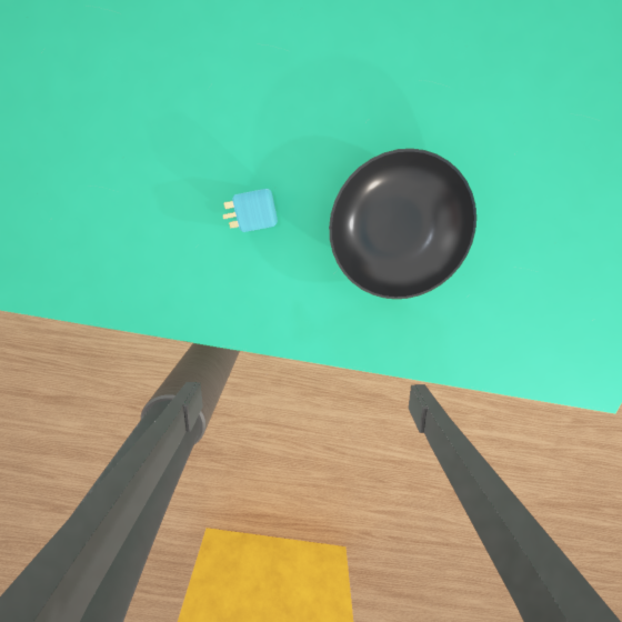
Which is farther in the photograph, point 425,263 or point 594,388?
point 594,388

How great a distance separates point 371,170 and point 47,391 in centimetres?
142.3

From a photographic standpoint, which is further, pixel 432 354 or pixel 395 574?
pixel 395 574

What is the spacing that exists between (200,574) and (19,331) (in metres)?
1.079

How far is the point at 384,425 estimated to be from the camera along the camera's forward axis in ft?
4.362

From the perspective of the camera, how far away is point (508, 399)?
1295 millimetres

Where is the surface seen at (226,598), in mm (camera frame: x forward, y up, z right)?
(1251, -1013, -300)

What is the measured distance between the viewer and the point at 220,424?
1.325 m

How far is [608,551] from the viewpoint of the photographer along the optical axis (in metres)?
1.541

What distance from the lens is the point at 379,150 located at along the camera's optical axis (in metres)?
0.398

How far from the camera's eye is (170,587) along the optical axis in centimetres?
160.1

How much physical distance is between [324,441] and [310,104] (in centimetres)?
120.7

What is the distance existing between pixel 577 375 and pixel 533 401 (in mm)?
955

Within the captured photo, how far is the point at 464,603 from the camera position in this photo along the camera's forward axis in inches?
64.72

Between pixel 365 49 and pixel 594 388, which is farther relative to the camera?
pixel 594 388

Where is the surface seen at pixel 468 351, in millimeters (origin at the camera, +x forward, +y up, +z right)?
(478, -55, 212)

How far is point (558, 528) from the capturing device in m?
1.497
